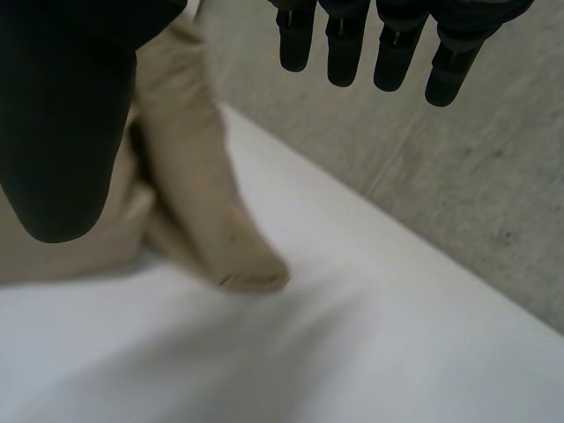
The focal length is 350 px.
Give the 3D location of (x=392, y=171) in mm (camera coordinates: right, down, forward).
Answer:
(193, -63, 590)

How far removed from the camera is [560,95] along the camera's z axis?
445 mm

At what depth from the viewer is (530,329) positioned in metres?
0.435

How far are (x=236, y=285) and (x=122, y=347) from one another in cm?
9.2

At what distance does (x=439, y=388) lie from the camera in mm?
260

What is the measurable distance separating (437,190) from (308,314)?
0.374 m

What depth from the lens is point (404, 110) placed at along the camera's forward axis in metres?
0.565

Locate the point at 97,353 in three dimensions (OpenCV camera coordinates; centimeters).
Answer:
(-10.0, 8.0, 19.0)

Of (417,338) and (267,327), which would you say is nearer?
(267,327)

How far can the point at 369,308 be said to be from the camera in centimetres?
31.6

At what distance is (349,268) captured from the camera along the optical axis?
0.364 metres

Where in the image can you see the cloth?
(202, 211)

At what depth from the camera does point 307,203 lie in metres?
0.479

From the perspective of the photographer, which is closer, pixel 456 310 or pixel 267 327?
pixel 267 327

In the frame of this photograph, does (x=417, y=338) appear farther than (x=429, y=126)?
No

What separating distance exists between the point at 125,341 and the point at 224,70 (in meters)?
0.710

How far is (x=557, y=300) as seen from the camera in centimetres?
47.6

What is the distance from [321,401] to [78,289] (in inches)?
6.57
